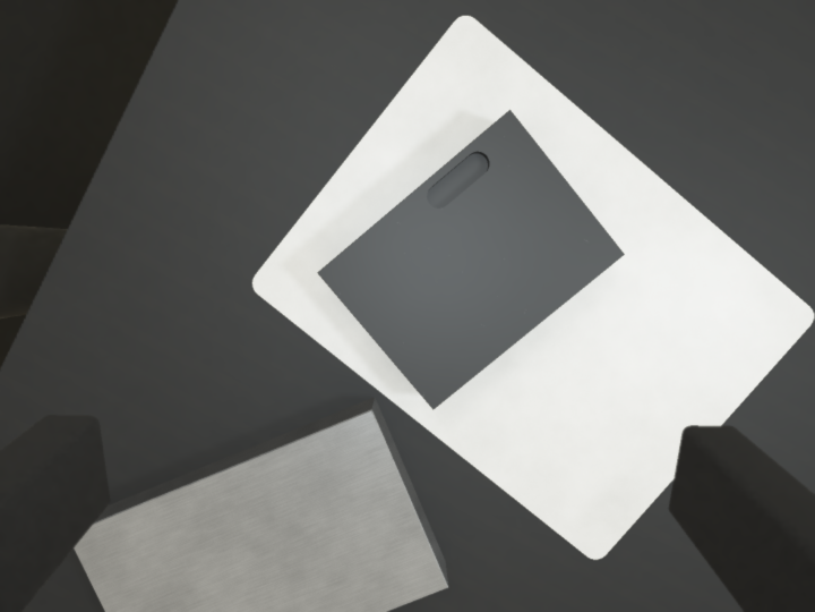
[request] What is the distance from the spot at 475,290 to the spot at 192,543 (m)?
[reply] 0.269
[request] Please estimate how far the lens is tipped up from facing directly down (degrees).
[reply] 6
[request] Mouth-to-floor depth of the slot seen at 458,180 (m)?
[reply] 0.008
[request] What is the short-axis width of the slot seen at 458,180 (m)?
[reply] 0.016
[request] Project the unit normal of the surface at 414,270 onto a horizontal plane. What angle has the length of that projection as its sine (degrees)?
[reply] 0
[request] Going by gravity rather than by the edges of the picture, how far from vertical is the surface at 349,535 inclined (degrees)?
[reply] 90
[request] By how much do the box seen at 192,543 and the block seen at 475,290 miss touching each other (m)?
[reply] 0.034
